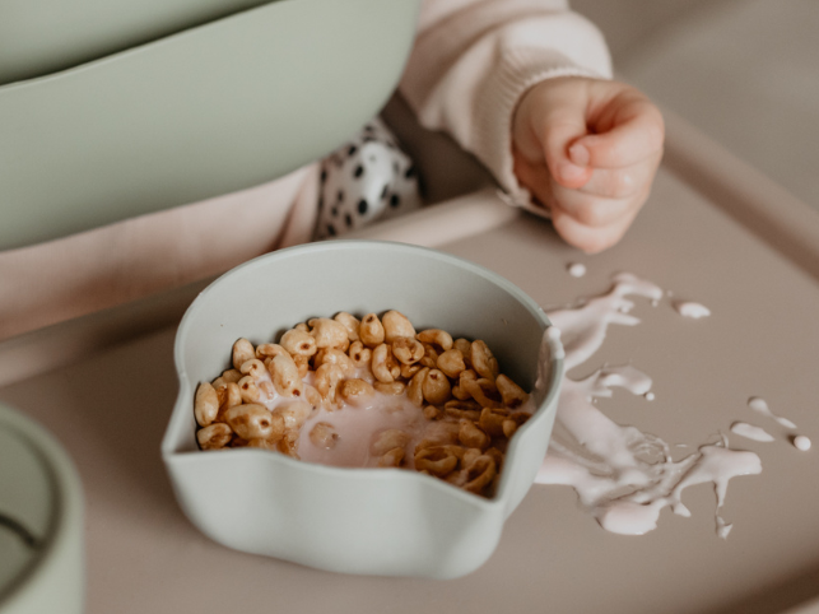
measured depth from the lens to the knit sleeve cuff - 0.758 m.
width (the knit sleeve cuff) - 0.049 m.
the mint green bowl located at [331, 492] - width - 0.112 m.
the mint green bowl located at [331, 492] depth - 0.552 m.
